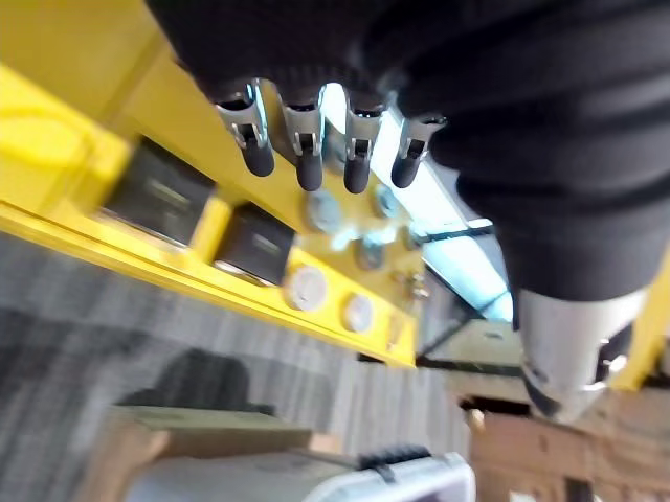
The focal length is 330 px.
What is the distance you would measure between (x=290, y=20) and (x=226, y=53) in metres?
0.015

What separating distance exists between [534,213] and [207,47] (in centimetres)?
7.2

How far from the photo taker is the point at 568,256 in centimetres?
6.3

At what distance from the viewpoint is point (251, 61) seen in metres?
0.070

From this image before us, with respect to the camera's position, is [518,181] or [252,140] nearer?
[518,181]

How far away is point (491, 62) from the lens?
0.048m

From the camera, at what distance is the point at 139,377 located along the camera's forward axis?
24.97 inches

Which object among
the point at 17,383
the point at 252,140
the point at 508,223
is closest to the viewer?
the point at 508,223

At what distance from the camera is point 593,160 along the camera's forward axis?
0.048 m

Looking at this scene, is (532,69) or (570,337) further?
(570,337)

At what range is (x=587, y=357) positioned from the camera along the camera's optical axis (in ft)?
0.293

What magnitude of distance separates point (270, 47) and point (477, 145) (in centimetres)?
4.5

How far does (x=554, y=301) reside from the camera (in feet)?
0.255

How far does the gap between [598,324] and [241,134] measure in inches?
5.33

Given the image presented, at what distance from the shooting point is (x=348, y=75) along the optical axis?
7.5 cm

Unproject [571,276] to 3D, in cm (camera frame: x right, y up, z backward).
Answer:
(4.8, -0.1, -6.9)

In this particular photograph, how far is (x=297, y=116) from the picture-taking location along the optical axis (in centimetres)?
14.7

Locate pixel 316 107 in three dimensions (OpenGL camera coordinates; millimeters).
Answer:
(-12, 72, -144)

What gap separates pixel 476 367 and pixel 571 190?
94.2 centimetres

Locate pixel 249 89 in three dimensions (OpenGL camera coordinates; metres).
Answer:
(-0.030, 0.058, -0.105)

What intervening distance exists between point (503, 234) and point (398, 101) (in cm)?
3.7

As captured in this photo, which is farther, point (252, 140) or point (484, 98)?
point (252, 140)

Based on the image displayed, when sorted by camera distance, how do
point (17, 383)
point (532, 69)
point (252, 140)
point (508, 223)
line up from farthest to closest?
point (17, 383) → point (252, 140) → point (508, 223) → point (532, 69)
